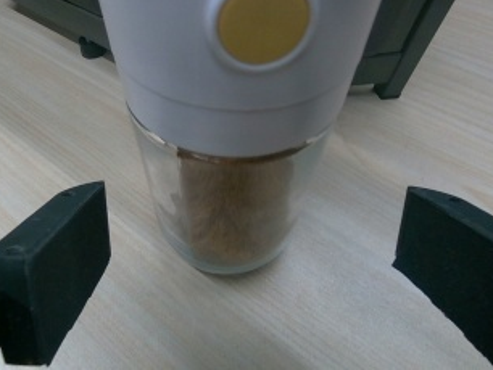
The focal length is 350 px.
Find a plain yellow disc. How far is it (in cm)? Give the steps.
Location: (263, 21)
Edges: (218, 24), (308, 24)
Apparent size = 308 - 218 = 90 px
True size ≈ 1.0 cm
Distance from the camera = focal length · true size / apparent size = 350 · 1.0 / 90 = 3.9 cm
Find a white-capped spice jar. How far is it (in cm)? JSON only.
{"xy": [234, 145], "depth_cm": 5.2}
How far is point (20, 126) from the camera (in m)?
0.128
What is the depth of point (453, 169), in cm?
11.4
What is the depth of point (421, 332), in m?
0.084
